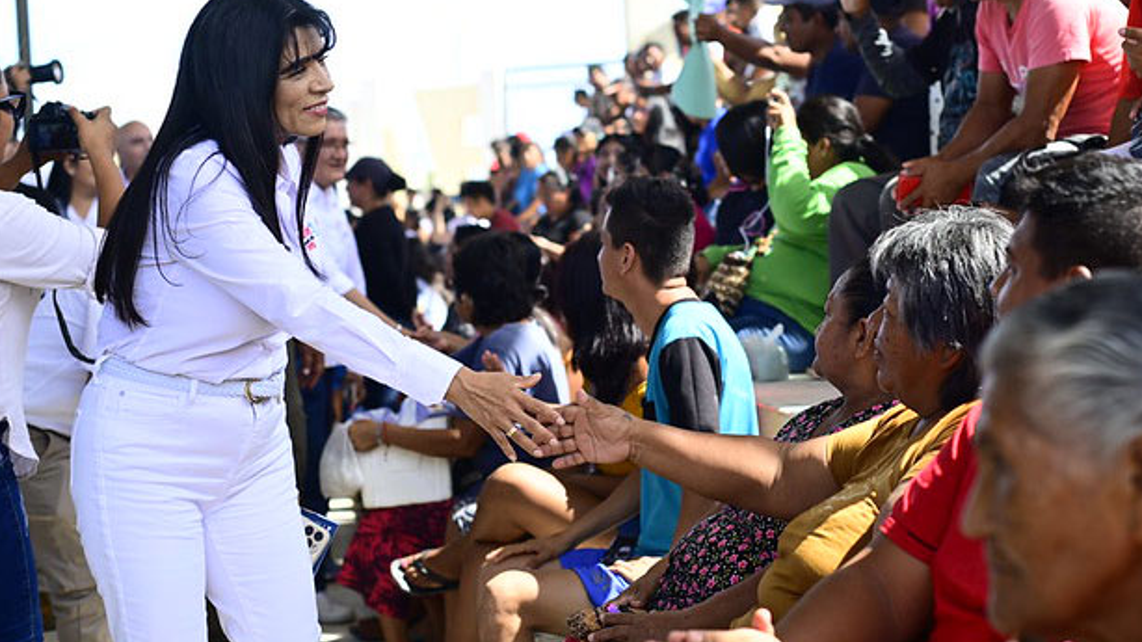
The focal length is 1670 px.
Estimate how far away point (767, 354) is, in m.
6.336
